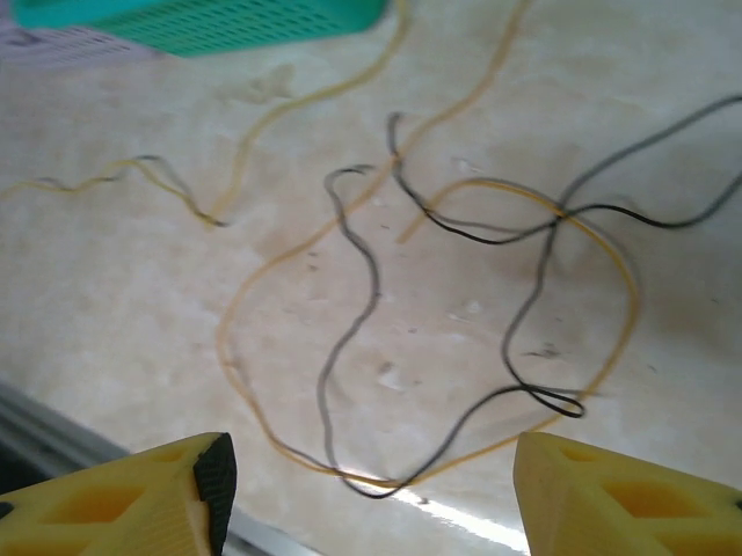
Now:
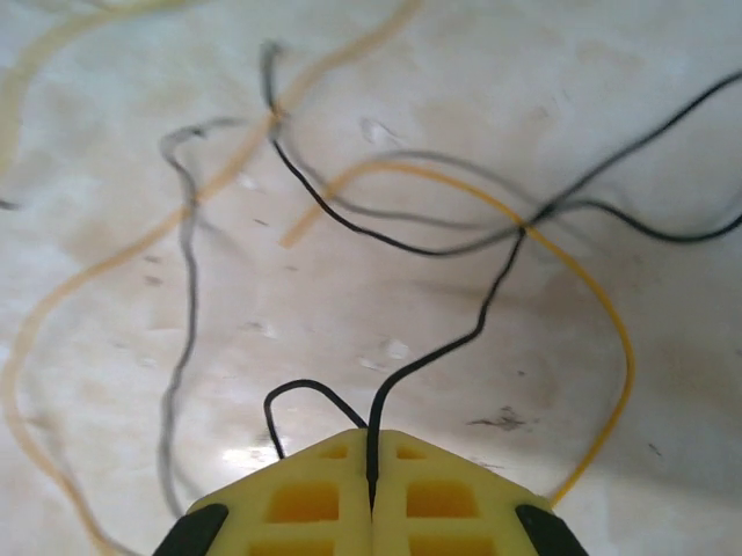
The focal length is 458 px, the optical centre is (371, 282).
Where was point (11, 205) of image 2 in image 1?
[224, 224]
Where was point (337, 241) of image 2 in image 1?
[435, 237]
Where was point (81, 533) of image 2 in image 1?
[258, 437]
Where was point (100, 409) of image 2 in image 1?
[274, 354]
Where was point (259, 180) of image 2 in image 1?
[384, 199]
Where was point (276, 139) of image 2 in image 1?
[397, 173]
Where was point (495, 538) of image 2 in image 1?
on the gripper
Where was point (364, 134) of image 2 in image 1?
[454, 167]
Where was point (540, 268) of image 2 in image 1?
[571, 248]
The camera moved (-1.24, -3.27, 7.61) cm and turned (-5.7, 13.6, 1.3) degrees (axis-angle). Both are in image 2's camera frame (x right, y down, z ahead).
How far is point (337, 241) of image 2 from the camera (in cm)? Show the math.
Same point in image 1: (435, 237)
Lens distortion: small
With the camera's turn undone = (435, 237) rotated by (5.7, -13.6, -1.3) degrees = (324, 190)
Shift in y = 190 − 241 = -51 px
Pixels from centre = 190 − 282 = -92 px
Depth = (focal length × move down − pixels from centre × move ahead) ÷ shift = (458 × (-3.27) − (-92) × 7.61) ÷ (-51) = (-1497.66 − (-700.12)) ÷ (-51) = -797.54 ÷ (-51) = 15.6 cm
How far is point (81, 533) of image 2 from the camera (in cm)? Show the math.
Same point in image 1: (258, 437)
Lens distortion: small
With the camera's turn undone = (258, 437) rotated by (5.7, -13.6, -1.3) degrees = (142, 403)
Shift in y = 403 − 533 = -130 px
Pixels from centre = 403 − 282 = 121 px
Depth = (focal length × move down − pixels from centre × move ahead) ÷ shift = (458 × (-3.27) − 121 × 7.61) ÷ (-130) = (-1497.66 − 920.81) ÷ (-130) = -2418.47 ÷ (-130) = 18.6 cm
